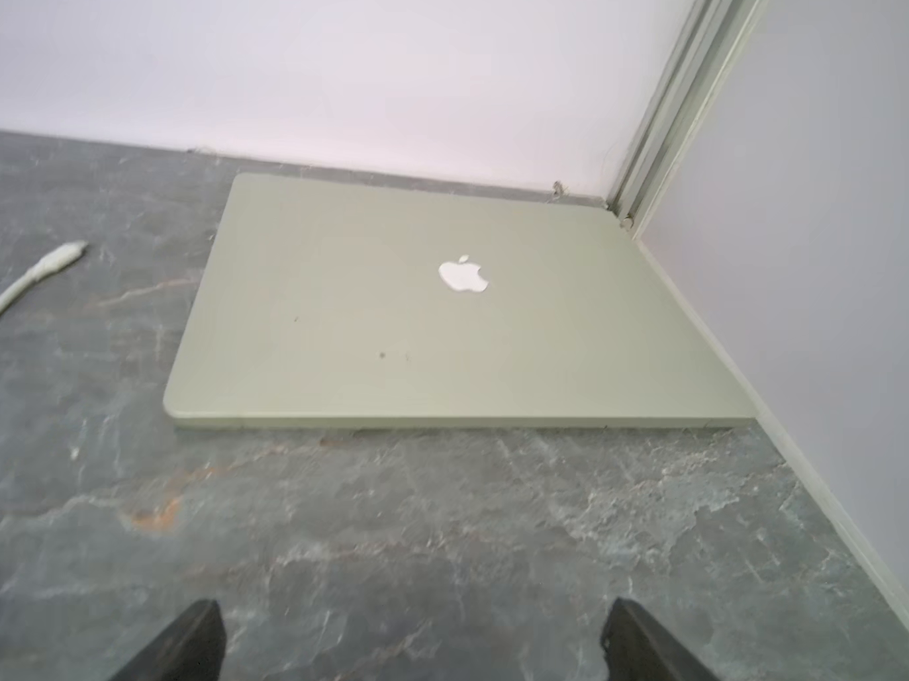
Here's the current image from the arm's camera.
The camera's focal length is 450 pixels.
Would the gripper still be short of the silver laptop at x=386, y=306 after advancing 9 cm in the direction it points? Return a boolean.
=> true
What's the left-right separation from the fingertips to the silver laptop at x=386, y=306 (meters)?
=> 0.013 m to the left
